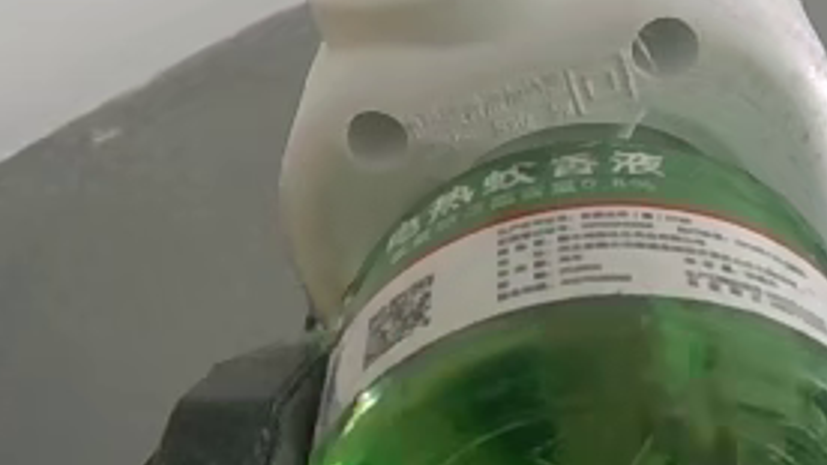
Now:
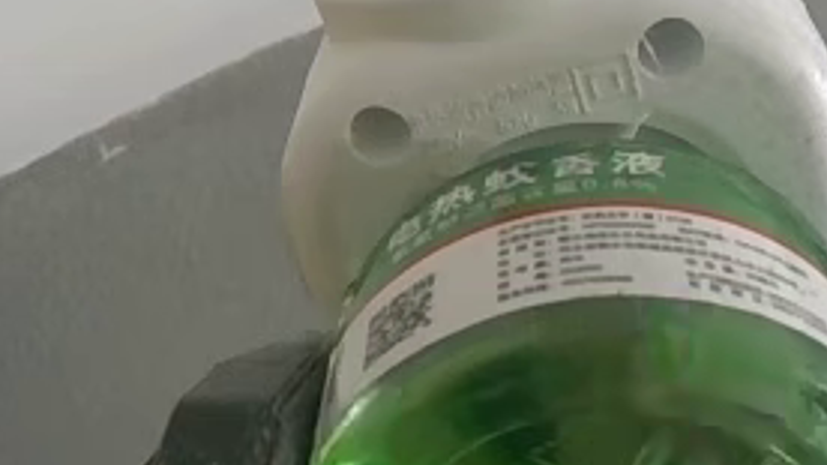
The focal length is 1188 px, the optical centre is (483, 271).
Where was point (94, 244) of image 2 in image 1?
[88, 232]
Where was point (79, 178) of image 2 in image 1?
[70, 165]
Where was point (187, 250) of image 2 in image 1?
[183, 234]
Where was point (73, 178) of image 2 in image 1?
[64, 165]
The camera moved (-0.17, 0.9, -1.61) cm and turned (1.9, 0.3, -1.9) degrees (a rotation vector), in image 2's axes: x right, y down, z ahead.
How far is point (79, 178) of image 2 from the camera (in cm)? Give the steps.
In image 1: (70, 165)
Lens distortion: small
Corrected for the turn = (70, 165) rotated by (-1.9, -0.3, 1.9) degrees = (67, 191)
Shift in y = 191 - 178 = 13 px
Pixels from centre = 191 - 271 = -80 px
Depth = (focal length · move down - pixels from centre · move ahead) / shift = (1188 · 0.9 - (-80) · (-1.61)) / 13 = (1069.2 - 128.8) / 13 = 940.4 / 13 = 72.3 cm
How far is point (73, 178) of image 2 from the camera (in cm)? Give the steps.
In image 1: (64, 165)
Lens distortion: small
Corrected for the turn = (64, 165) rotated by (-1.9, -0.3, 1.9) degrees = (61, 191)
Shift in y = 191 - 178 = 13 px
Pixels from centre = 191 - 271 = -80 px
Depth = (focal length · move down - pixels from centre · move ahead) / shift = (1188 · 0.9 - (-80) · (-1.61)) / 13 = (1069.2 - 128.8) / 13 = 940.4 / 13 = 72.3 cm
